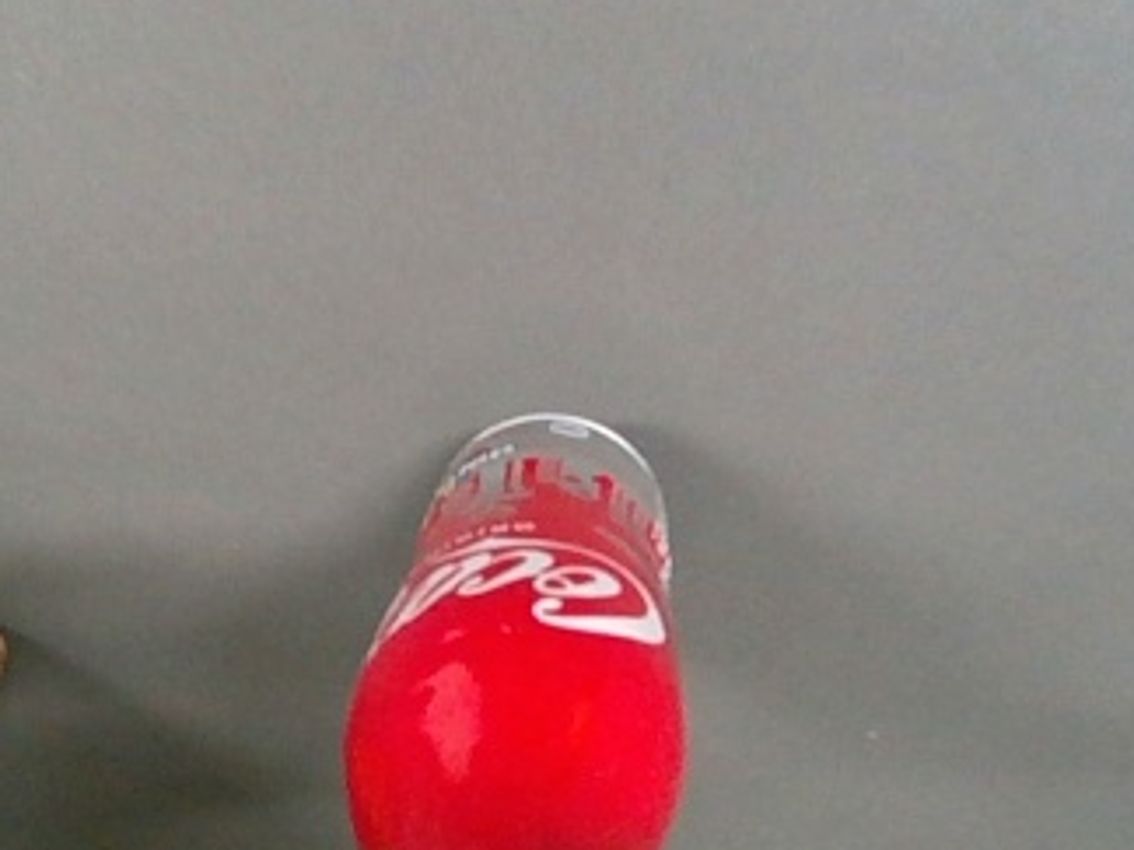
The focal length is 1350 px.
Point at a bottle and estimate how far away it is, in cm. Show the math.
Pixel: (512, 729)
Edge pixels: (355, 817), (666, 827)
Size in pixels = sqrt((666 - 355)^2 + (827 - 817)^2) = 311 px
Real size: about 4.1 cm
Distance from the camera = focal length * real size / size in pixels = 1350 * 4.1 / 311 = 17.8 cm
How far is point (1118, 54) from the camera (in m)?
0.300
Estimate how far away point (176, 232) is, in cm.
31.5
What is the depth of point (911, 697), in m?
0.343
